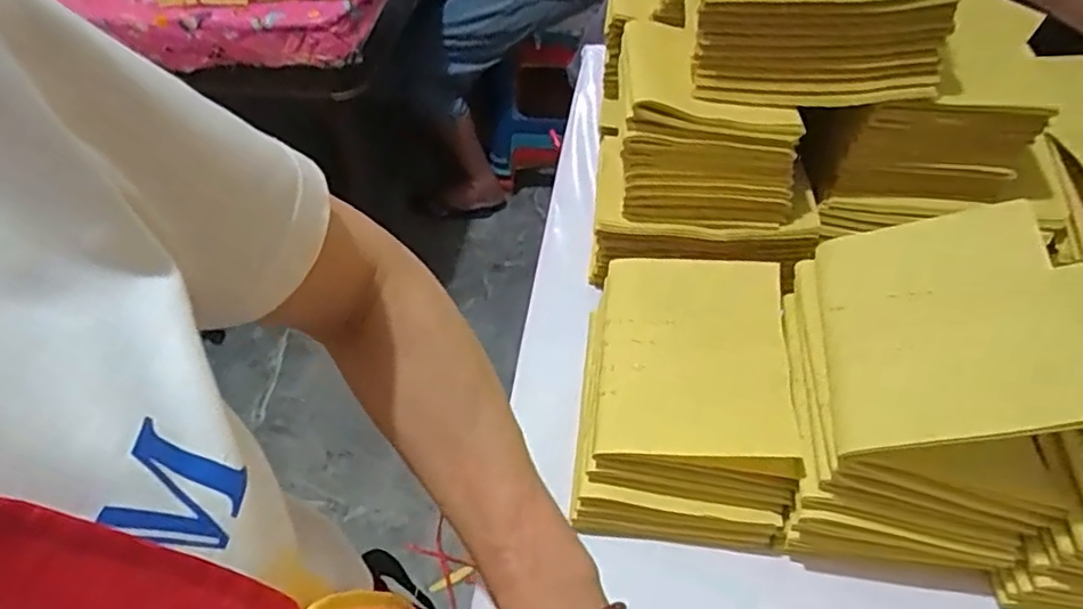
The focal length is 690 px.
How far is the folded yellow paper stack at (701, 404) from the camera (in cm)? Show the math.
Opposite edges: (686, 259), (686, 543)
Real size ≈ 18.4 cm
Apparent size = 543 - 259 = 284 px
Distance = focal length × real size / apparent size = 690 × 18.4 / 284 = 44.7 cm
